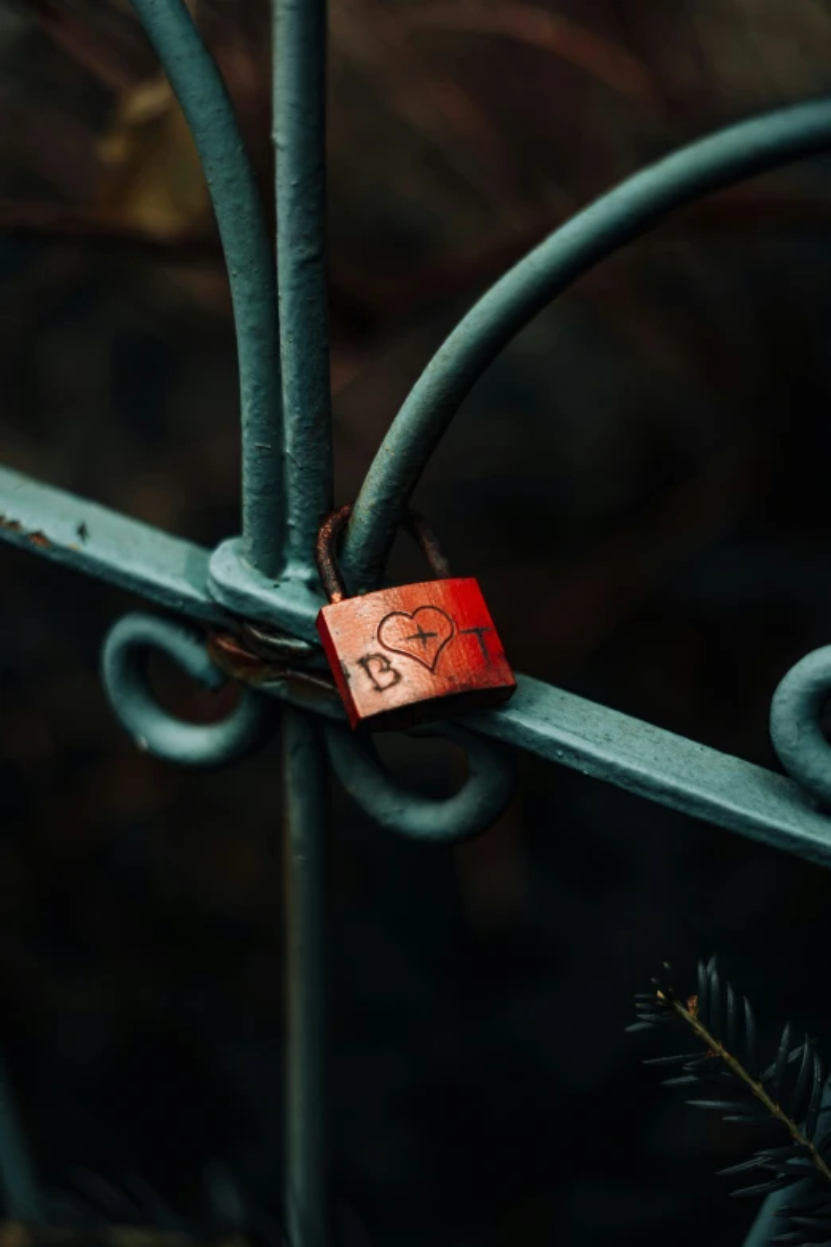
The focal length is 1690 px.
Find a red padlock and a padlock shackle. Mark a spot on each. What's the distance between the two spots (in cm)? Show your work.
Red padlock: pixel (409, 641), depth: about 36.2 cm
Padlock shackle: pixel (335, 539), depth: about 37.3 cm
Difference across the image: about 2.8 cm
Depth difference = 37.3 - 36.2 = 1.1 cm
Straight-line distance = sqrt(difference across the image^2 + depth difference^2) = sqrt(2.8^2 + 1.1^2) = 3.0 cm
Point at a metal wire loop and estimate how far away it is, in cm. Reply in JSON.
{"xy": [417, 806], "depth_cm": 39.0}
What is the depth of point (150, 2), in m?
0.335
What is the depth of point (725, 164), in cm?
30.8
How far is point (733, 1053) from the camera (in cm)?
36.3
